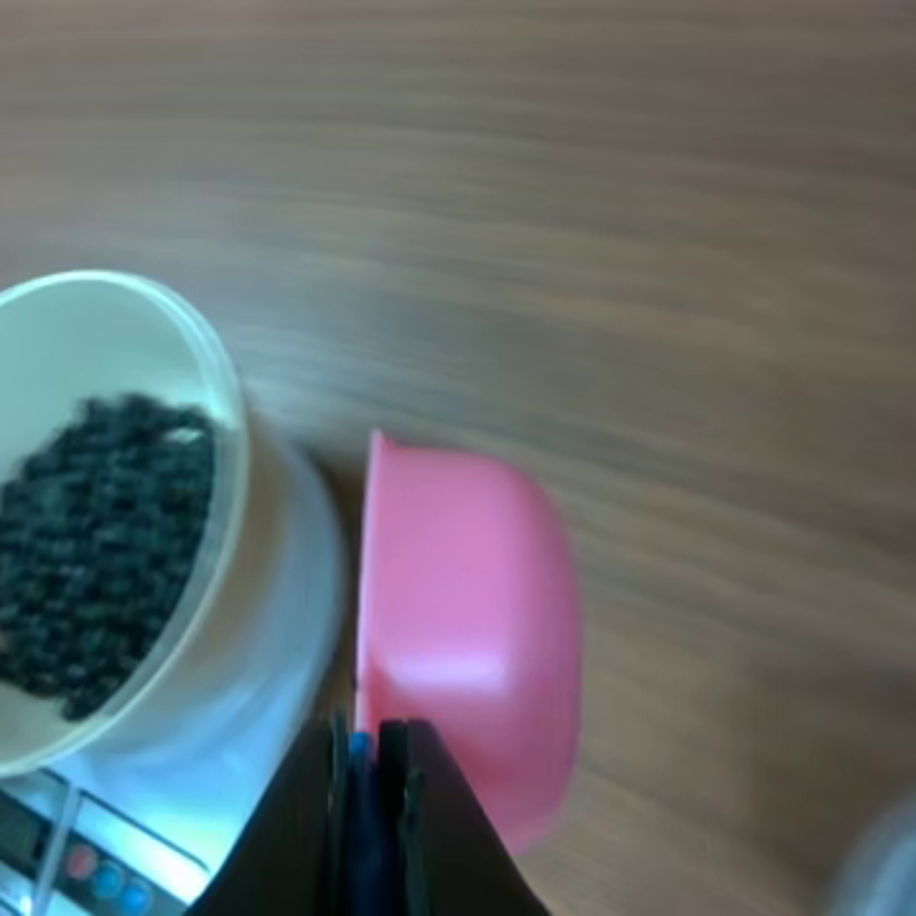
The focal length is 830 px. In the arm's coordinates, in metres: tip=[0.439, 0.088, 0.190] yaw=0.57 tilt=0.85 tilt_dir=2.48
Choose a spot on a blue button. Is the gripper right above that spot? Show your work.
Blue button: pixel (108, 879)
Where the gripper would land: (587, 763)
Offset right in the picture ≈ -0.175 m
Offset up in the picture ≈ -0.042 m
Picture right, in the arm's axes = (cos(yaw), sin(yaw)) = (cos(0.57), sin(0.57)) = (0.842, 0.540)
Picture up, in the arm's axes = (-sin(yaw), cos(yaw)) = (-0.540, 0.842)
Move = offset right · picture right + offset up · picture up = -0.175 · (0.842, 0.540) + (-0.042) · (-0.540, 0.842) = (-0.125, -0.130) m
Goal = tip + move = (0.439, 0.088) + (-0.125, -0.130) = (0.314, -0.042) m
Length of the move = √((-0.125)² + (-0.130)²) = 0.180 m
Lined up (within 0.02 m)? 0.180 ≥ 0.02, so no
